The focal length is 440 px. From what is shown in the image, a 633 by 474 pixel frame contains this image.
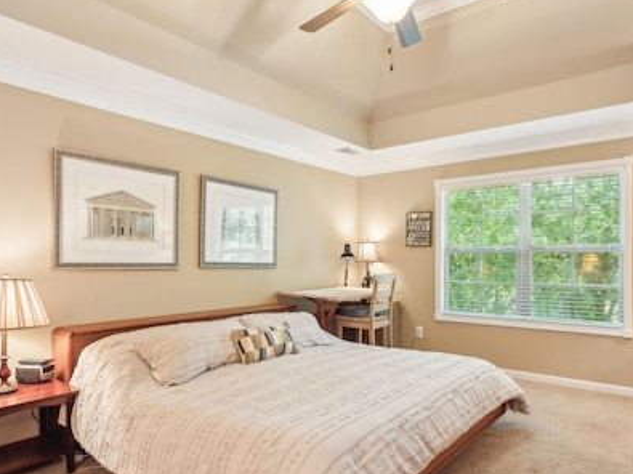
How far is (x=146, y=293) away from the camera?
3.58 metres

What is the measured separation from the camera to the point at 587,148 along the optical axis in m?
3.99

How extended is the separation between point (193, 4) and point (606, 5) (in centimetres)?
285

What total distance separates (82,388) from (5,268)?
0.89 m

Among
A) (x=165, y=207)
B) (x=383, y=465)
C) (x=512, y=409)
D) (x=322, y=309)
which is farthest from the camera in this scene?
(x=322, y=309)

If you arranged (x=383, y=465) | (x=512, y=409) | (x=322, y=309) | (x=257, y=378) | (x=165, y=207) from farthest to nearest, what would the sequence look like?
1. (x=322, y=309)
2. (x=165, y=207)
3. (x=512, y=409)
4. (x=257, y=378)
5. (x=383, y=465)

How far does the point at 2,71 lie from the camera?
9.69ft

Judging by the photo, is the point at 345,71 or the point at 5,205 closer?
the point at 5,205

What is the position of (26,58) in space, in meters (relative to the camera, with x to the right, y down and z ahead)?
(-1.75, -1.07, 2.95)

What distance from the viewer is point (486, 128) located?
4019 mm

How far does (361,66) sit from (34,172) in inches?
108

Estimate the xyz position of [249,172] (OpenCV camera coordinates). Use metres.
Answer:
(-0.63, -0.61, 4.39)

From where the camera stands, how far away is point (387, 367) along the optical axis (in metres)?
2.76

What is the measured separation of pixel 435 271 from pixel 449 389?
2.63m

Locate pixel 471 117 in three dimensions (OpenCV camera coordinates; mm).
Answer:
(1468, -1104, 4105)

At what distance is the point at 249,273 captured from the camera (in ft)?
14.3

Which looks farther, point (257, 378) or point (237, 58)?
point (237, 58)

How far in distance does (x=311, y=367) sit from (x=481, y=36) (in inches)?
117

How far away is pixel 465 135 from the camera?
4.20m

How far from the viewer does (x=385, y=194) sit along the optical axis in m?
5.38

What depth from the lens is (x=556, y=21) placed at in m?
3.31

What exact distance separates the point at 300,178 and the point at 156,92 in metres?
1.81

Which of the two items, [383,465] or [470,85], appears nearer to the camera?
[383,465]
